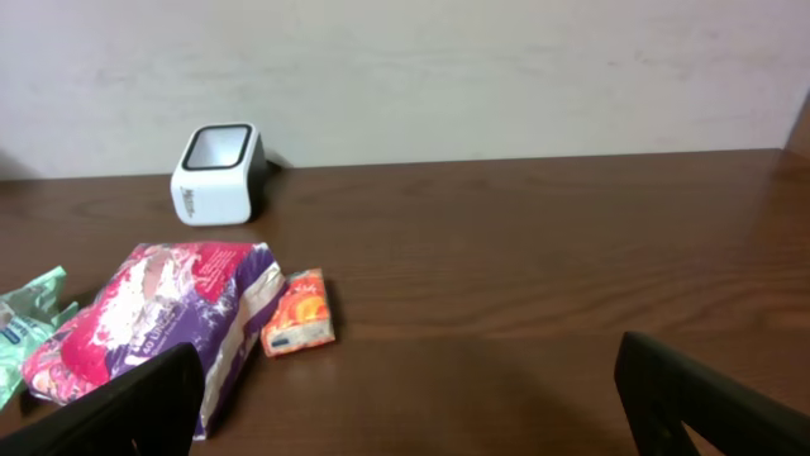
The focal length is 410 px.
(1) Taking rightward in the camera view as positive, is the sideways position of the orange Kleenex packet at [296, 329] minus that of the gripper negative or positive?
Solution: negative
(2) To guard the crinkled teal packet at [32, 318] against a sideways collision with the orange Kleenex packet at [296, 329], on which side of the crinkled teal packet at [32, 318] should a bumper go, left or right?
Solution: right
